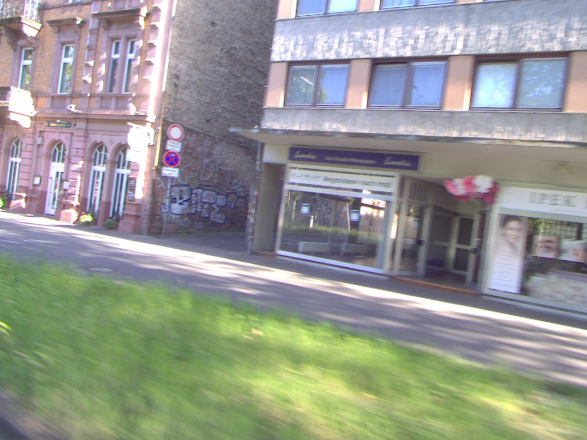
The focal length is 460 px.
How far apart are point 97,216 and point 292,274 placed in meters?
10.9

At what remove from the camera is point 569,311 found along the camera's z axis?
10103mm

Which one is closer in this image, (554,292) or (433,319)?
(433,319)

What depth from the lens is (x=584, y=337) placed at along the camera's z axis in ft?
26.3

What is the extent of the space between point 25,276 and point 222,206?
572 inches

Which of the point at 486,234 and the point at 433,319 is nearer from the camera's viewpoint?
the point at 433,319

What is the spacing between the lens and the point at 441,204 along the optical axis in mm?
16490

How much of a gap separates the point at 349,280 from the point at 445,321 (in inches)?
164

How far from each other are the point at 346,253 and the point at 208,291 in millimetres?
9776

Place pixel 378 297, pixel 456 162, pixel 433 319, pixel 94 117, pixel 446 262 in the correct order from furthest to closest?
1. pixel 94 117
2. pixel 446 262
3. pixel 456 162
4. pixel 378 297
5. pixel 433 319

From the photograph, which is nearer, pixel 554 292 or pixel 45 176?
pixel 554 292

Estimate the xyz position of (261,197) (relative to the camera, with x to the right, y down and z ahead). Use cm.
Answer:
(-100, -70, 1524)

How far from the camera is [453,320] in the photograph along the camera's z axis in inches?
333

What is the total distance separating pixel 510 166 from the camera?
11.0 m

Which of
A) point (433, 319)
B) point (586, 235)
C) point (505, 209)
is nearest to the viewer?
point (433, 319)

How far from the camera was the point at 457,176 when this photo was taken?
1169cm

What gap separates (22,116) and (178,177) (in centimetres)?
873

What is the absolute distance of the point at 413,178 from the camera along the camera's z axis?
12756 mm

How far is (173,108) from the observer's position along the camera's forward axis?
18.2 m

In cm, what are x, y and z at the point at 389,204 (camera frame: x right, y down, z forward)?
(273, -42, 1273)

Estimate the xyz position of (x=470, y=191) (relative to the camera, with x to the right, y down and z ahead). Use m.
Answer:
(4.56, -0.71, 11.36)

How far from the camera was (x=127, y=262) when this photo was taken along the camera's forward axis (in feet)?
36.6

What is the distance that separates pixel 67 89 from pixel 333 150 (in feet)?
51.2
